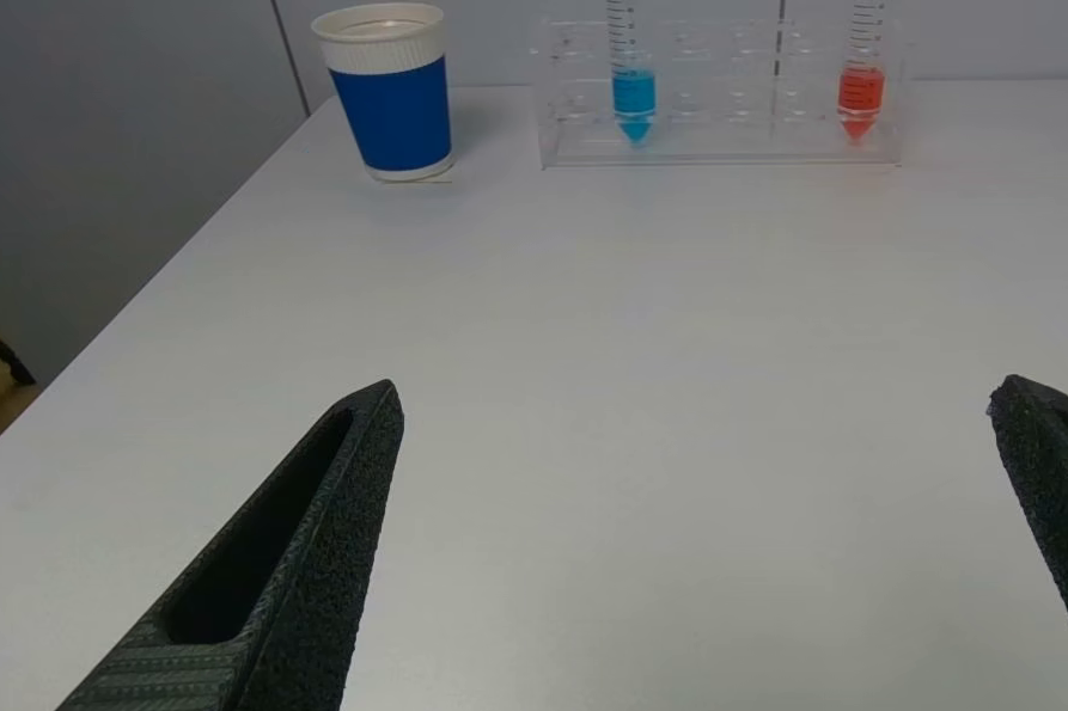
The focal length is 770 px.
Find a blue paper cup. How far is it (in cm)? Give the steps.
Location: (384, 37)
Edge pixels: (339, 96), (446, 88)
Apparent span = √((446 − 339)² + (96 − 88)²) = 107 px
Physical span ≈ 6.6 cm
Distance from the camera = focal length × physical span ÷ apparent span = 770 × 6.6 ÷ 107 = 47.5 cm
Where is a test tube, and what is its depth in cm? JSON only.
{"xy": [634, 85], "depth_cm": 49.7}
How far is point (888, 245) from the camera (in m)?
0.431
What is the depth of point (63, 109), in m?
0.703
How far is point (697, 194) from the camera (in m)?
0.484
